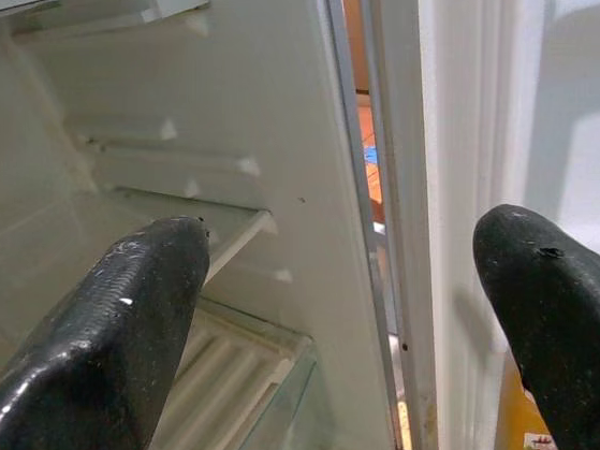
1. Give me the range from the camera to point (164, 0).
27.3 cm, roughly.
2. Give me the range from the camera to point (281, 274).
43.7 cm, roughly.
3. Give me the range from the camera to point (218, 188).
40.4 cm, roughly.
